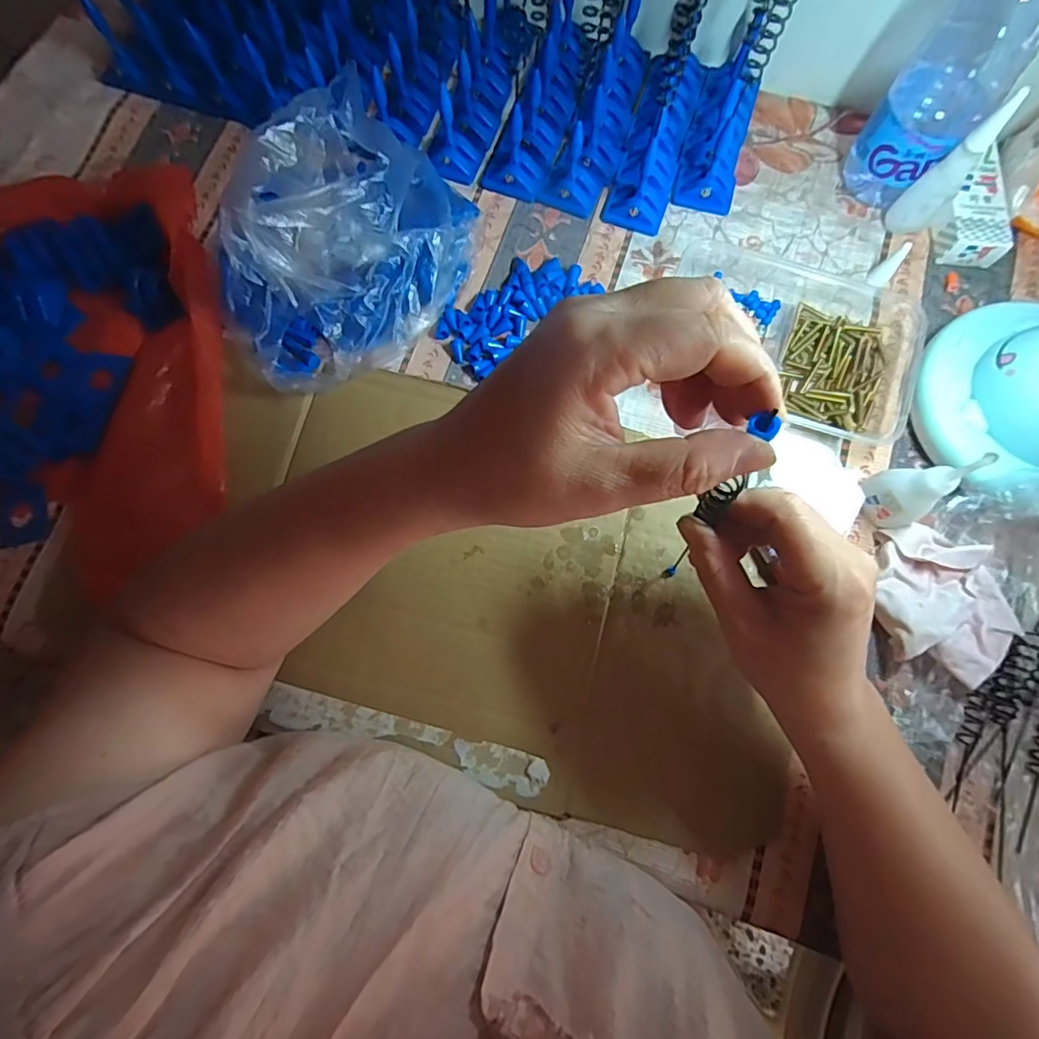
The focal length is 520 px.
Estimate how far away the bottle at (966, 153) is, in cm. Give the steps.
Edge pixels: (1028, 88), (887, 230)
Actual size ≈ 13.5 cm
Size in the image = √((1028 - 887)² + (230 - 88)²) = 200 px
Distance from the camera = focal length · actual size / size in the image = 520 · 13.5 / 200 = 35.1 cm
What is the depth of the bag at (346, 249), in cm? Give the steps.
Edge pixels: (231, 329), (427, 155)
Actual size ≈ 17.3 cm
Size in the image = √((427 - 231)² + (329 - 155)²) = 262 px
Distance from the camera = focal length · actual size / size in the image = 520 · 17.3 / 262 = 34.3 cm
